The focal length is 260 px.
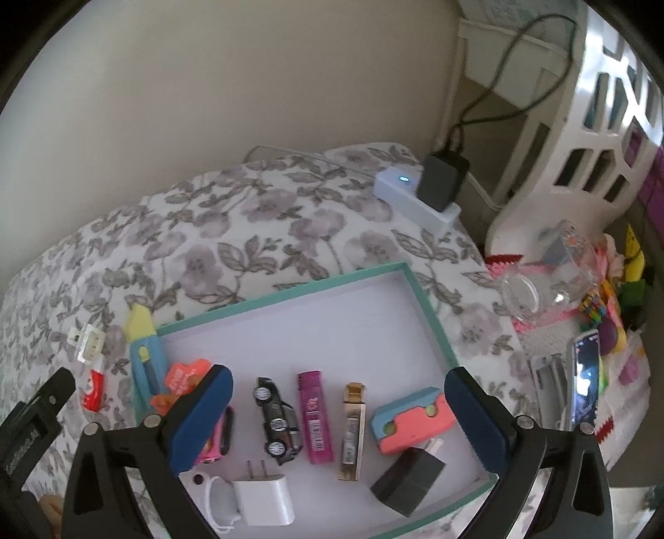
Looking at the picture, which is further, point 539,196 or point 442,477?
point 539,196

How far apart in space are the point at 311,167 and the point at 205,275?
23.0 centimetres

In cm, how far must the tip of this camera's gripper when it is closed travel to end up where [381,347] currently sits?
10.9

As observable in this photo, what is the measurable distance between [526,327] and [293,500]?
315mm

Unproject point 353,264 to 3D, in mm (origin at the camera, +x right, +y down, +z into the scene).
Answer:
(19, -30, 277)

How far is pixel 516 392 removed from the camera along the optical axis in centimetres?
20.3

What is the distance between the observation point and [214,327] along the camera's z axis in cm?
23.2

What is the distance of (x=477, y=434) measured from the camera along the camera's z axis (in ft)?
0.230

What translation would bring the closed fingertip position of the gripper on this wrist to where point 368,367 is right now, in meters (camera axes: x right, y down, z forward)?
(0.028, 0.031, 0.091)

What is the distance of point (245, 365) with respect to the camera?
21.9cm

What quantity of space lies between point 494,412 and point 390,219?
10.90 inches

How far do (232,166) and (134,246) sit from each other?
0.224 meters

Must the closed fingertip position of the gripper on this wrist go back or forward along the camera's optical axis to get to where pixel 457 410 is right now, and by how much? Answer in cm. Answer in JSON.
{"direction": "back", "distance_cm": 4.2}

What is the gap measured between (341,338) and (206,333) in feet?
0.448

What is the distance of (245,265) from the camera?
0.275 metres

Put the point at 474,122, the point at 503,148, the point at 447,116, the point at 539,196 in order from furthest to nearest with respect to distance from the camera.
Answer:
1. the point at 447,116
2. the point at 503,148
3. the point at 539,196
4. the point at 474,122

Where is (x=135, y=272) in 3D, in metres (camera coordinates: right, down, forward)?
(-0.275, -0.027, 0.271)

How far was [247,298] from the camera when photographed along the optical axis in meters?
0.257

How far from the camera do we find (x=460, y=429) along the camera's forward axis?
0.620ft

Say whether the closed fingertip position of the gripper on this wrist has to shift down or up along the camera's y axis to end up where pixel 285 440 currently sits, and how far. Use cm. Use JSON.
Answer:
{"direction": "down", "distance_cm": 7.3}

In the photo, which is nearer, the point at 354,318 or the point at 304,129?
the point at 354,318

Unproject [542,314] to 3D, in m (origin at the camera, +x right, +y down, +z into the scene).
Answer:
(0.203, 0.022, 0.192)

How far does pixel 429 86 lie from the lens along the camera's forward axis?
332 millimetres

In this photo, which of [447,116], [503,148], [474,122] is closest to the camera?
[474,122]

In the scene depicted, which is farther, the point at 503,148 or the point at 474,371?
the point at 503,148

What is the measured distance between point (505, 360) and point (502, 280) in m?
0.106

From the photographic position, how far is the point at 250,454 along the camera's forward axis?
18.0 centimetres
